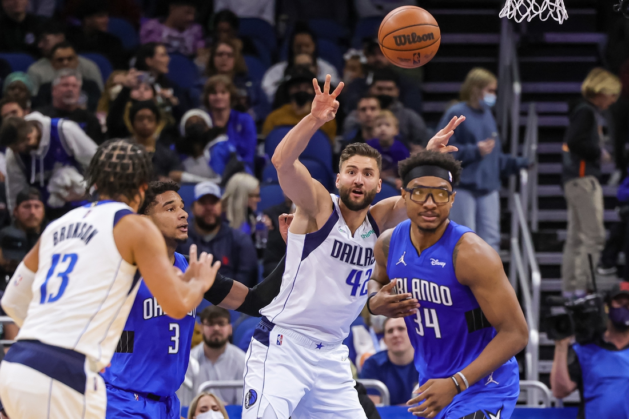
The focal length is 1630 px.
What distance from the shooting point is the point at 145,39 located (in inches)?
899

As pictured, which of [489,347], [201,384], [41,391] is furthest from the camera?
[201,384]

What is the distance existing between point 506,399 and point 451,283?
2.50ft

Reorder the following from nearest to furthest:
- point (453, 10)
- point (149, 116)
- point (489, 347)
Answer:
1. point (489, 347)
2. point (149, 116)
3. point (453, 10)

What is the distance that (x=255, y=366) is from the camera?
1034cm

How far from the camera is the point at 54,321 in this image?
7.37m

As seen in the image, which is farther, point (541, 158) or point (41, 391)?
point (541, 158)

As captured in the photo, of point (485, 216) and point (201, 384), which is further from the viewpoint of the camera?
point (485, 216)

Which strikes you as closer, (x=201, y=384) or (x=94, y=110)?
(x=201, y=384)

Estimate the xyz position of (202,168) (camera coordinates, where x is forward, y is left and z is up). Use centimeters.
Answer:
(1809, 125, 46)

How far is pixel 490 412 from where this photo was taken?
9398 millimetres

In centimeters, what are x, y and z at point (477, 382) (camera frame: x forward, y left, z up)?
(959, -96, -102)

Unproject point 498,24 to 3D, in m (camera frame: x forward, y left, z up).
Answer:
(25.05, -2.82, 2.84)

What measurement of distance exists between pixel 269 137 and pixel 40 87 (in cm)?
282

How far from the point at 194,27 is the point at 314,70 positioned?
10.2 ft

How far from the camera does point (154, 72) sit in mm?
19656

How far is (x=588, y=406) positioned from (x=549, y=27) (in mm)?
12858

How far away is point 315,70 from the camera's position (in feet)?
67.5

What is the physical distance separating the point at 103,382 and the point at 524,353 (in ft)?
37.2

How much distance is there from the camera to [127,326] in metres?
10.0

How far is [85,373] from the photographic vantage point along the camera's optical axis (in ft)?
24.3

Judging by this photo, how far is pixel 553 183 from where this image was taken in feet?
74.4

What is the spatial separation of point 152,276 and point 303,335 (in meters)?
3.03
